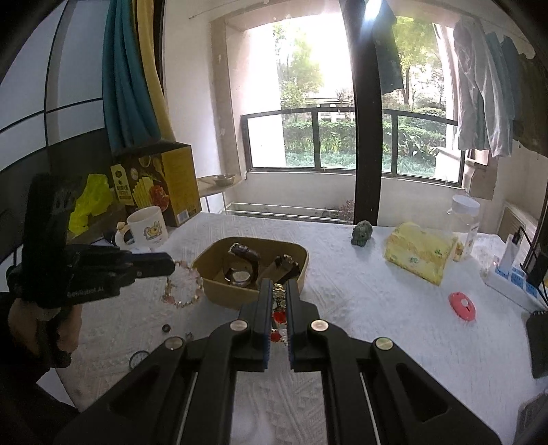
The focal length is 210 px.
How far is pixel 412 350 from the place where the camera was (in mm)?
180

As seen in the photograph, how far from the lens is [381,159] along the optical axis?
480mm

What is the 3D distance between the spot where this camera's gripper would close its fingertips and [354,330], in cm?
16.6

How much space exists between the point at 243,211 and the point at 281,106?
1.198 m

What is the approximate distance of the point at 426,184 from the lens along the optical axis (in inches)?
58.31

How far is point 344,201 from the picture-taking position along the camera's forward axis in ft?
6.325

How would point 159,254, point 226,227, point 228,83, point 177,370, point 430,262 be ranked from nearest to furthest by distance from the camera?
1. point 177,370
2. point 159,254
3. point 430,262
4. point 226,227
5. point 228,83

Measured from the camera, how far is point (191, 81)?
4.664 feet

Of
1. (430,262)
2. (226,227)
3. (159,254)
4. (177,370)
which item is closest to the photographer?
(177,370)

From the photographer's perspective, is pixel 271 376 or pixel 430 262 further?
pixel 430 262

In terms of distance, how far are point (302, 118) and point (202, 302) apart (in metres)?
1.970

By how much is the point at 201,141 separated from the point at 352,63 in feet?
5.533

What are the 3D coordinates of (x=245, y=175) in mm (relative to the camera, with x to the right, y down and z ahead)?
(-340, -586, 2224)

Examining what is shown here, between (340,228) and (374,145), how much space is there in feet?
0.785

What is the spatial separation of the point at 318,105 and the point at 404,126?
0.822 m

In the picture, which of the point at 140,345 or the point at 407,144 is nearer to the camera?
the point at 140,345

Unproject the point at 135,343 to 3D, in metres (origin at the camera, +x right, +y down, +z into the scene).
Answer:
(-0.206, 0.166, 0.219)

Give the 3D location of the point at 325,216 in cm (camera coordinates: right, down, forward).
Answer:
(48.5, -12.9, 204.5)

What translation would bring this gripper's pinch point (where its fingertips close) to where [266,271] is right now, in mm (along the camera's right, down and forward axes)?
(-17, 30, 198)

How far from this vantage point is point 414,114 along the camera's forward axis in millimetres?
1292

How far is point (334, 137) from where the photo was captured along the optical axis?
1.803 metres

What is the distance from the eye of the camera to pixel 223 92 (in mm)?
1751

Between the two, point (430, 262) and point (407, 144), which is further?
point (407, 144)

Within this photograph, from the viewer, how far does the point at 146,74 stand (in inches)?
16.62

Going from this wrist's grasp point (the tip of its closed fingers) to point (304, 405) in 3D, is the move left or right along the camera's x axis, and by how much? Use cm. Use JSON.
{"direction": "right", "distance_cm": 2.6}

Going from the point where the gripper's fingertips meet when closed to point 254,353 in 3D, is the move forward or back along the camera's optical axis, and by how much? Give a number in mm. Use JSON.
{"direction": "back", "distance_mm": 62}

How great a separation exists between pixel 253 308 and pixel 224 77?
2283 millimetres
